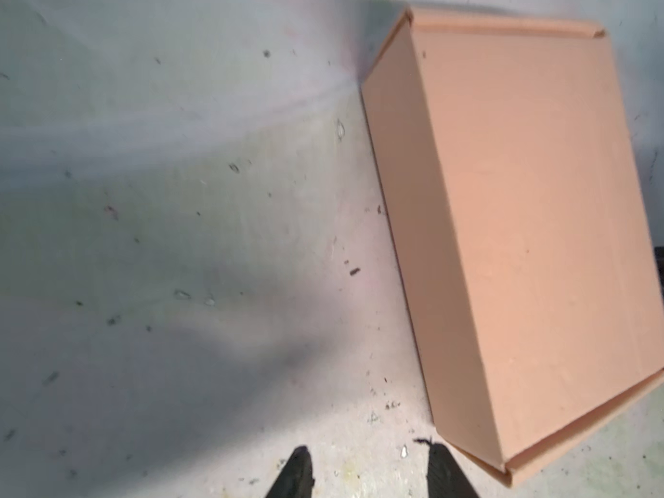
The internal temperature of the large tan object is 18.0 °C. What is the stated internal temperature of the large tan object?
18.0 °C
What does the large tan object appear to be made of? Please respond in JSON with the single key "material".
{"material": "cardboard"}
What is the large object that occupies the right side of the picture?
It is a closed, tan box.
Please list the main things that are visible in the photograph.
Cardboard box, speckled pale surface, dark gripper tips
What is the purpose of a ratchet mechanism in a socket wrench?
It allows the handle to swing back freely while turning the fastener in only one direction.
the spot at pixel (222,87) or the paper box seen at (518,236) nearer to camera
The paper box seen at (518,236).
